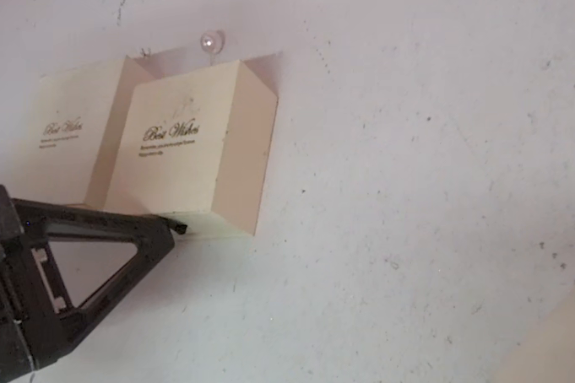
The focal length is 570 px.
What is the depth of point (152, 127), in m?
0.315
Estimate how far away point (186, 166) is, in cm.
29.4
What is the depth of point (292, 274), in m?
0.284
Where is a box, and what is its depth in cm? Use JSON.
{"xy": [195, 147], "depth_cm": 29.5}
